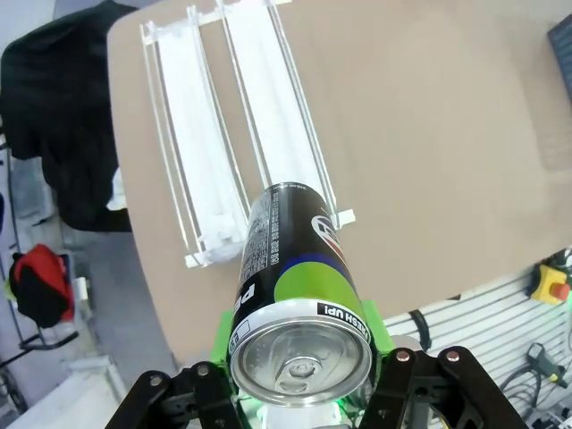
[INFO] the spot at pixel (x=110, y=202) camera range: 87.7 centimeters
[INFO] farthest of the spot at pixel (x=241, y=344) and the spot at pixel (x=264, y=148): the spot at pixel (x=264, y=148)
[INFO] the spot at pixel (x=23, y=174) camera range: 118.9 centimeters
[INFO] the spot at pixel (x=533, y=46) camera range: 43.0 centimeters
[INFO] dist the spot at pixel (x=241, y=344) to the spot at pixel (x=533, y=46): 71.2 centimeters
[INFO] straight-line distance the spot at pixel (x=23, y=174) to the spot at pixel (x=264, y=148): 150.5 centimeters
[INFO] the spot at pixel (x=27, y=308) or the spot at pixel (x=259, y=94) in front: the spot at pixel (x=259, y=94)
